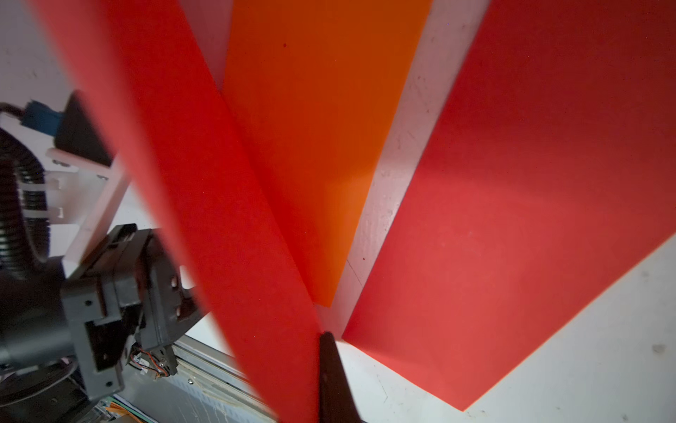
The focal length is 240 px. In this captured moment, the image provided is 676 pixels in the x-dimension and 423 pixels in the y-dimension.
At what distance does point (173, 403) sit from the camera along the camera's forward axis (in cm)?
45.1

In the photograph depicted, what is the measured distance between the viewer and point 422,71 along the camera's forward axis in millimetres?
114

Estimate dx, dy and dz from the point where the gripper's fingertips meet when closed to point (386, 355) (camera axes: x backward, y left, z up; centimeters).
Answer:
(-10.2, -4.8, -6.1)

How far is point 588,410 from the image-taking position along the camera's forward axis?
0.494ft

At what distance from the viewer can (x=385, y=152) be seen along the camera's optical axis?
13.5cm

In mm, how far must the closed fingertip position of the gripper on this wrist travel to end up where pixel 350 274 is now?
85

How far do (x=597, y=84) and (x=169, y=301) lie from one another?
251 millimetres

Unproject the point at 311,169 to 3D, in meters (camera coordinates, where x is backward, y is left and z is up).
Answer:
(-0.156, 0.011, 0.026)

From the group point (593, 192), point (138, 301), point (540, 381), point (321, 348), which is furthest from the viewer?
point (540, 381)

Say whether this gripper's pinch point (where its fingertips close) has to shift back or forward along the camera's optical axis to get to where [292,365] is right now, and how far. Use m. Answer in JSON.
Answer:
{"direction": "back", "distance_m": 0.021}

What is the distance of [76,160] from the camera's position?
12.8cm

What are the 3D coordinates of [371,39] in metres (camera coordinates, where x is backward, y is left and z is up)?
(-0.117, -0.022, 0.079)

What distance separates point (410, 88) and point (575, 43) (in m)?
0.062

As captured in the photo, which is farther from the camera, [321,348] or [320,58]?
[320,58]

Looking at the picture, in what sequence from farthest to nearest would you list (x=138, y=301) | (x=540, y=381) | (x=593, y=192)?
(x=540, y=381) → (x=138, y=301) → (x=593, y=192)

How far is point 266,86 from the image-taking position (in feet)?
0.476

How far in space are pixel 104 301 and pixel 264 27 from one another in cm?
16.1

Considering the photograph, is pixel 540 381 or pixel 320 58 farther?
pixel 540 381

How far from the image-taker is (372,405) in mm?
232

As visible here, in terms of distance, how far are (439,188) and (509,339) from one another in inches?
4.14

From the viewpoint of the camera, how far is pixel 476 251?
0.452 feet

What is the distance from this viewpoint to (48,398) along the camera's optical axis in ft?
0.965

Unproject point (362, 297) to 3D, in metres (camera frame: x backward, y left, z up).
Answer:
(-0.183, -0.027, -0.062)

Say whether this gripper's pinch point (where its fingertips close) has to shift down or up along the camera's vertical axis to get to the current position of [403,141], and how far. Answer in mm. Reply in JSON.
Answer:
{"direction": "up", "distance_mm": 86}

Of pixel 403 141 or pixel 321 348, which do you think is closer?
pixel 321 348

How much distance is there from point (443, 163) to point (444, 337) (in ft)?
0.385

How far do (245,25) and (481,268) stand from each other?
0.191 m
